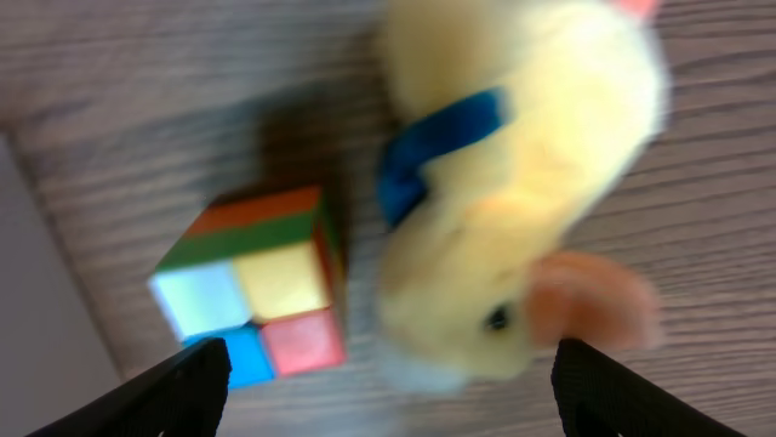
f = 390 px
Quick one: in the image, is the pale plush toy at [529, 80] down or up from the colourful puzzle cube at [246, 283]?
up
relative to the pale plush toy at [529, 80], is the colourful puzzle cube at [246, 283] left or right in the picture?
left
